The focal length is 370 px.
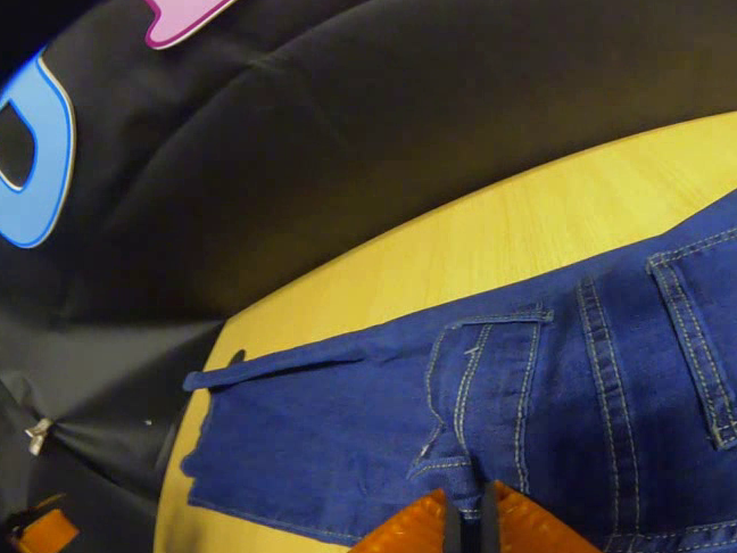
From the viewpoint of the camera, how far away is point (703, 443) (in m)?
0.07

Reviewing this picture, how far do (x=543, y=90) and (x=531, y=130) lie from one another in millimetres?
46

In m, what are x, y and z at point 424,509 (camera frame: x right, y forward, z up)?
(0.015, 0.101, -0.091)

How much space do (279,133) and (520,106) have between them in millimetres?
197

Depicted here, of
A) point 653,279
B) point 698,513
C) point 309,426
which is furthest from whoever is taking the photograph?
point 309,426

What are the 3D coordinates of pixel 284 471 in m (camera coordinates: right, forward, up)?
(-0.067, 0.217, -0.149)

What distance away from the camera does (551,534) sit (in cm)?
7.1

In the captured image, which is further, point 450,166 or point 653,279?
point 450,166

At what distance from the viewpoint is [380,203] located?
353 millimetres

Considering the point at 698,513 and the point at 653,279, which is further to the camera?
the point at 653,279

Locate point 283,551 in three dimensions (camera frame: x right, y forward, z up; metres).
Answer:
(-0.072, 0.169, -0.194)

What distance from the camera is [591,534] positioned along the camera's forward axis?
8.0cm

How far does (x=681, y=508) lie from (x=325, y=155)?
0.35 m

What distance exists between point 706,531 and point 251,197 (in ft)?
1.36

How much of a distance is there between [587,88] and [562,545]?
331mm

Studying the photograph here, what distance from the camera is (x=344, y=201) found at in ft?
1.15

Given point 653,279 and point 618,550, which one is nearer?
point 618,550

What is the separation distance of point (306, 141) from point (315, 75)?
0.228ft

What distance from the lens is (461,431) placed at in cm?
15.4

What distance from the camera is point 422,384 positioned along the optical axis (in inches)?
7.66

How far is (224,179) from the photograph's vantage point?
0.32 meters

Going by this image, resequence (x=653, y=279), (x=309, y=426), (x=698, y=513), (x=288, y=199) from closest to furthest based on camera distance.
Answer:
(x=698, y=513), (x=653, y=279), (x=309, y=426), (x=288, y=199)

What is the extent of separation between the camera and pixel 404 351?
22.4 centimetres
